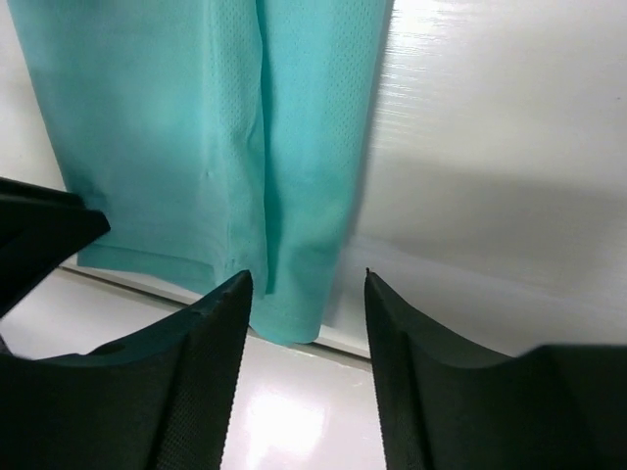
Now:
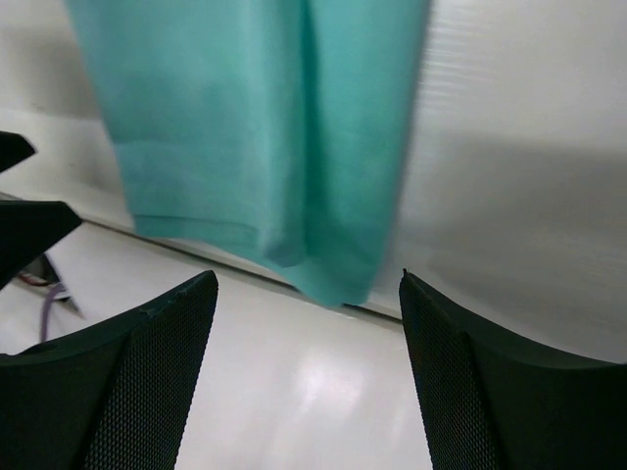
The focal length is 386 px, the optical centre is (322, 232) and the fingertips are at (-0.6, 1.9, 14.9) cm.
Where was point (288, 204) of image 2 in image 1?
[249, 237]
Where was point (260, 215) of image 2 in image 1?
[216, 252]
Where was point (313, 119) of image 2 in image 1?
[269, 162]
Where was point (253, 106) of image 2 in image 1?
[210, 147]
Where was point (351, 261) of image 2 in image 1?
[304, 296]
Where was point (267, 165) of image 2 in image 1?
[226, 200]
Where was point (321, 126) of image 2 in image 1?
[279, 170]
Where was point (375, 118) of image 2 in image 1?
[332, 165]
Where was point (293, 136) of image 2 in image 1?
[253, 179]
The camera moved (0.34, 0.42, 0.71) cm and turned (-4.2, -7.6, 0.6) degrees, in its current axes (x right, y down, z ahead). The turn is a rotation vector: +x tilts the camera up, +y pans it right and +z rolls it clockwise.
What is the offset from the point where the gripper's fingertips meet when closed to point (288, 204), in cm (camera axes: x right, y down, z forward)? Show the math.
In image 1: (249, 237)
Lens distortion: small, but the point shifts too little to triangulate reliably
Depth ≈ 16.1 cm
Right of the camera = (x − centre x) × depth / focal length = (288 − 322) × 16.1 / 386 = -1.4 cm
Down from the camera = (y − centre y) × depth / focal length = (204 − 232) × 16.1 / 386 = -1.2 cm
From the fingertips = (right, down, depth) − fingertips = (-1.4, -1.2, 16.1) − (-0.6, 1.9, 14.9) = (-0.8, -3.1, 1.2) cm
Would the fingertips close on that exact spot? no
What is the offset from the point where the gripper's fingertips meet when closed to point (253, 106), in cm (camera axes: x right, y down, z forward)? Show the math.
In image 1: (210, 147)
Lens distortion: small
Without the rotation = (210, 147) rotated by (4.2, 7.6, -0.6) degrees = (261, 121)
Shift in y = 121 − 106 = 15 px
Pixels from centre = 121 − 232 = -111 px
Depth = (focal length × move down − pixels from centre × move ahead) / shift = (386 × 0.42 − (-111) × 0.71) / 15 = (162.12 − (-78.81)) / 15 = 240.93 / 15 = 16.1 cm
Right of the camera = (x − centre x) × depth / focal length = (253 − 322) × 16.1 / 386 = -2.9 cm
Down from the camera = (y − centre y) × depth / focal length = (106 − 232) × 16.1 / 386 = -5.3 cm
From the fingertips = (right, down, depth) − fingertips = (-2.9, -5.3, 16.1) − (-0.6, 1.9, 14.9) = (-2.3, -7.2, 1.2) cm
Would the fingertips close on that exact spot? no
